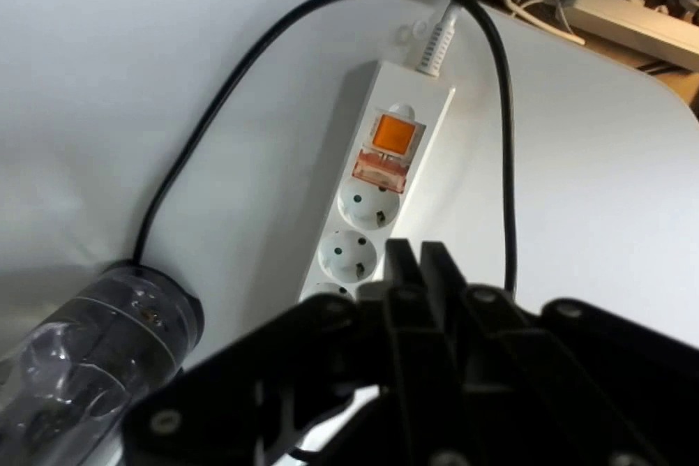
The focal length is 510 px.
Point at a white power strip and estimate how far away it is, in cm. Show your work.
Pixel: (407, 100)
Opposite edges: (340, 179), (405, 202)
Span in the image = √((405 − 340)² + (202 − 179)²) = 69 px
Actual span ≈ 4.5 cm
Distance = focal length × actual span / span in the image = 510 × 4.5 / 69 = 33.3 cm
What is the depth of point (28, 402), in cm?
28.8
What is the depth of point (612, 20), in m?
0.89
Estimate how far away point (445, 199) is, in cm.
36.6
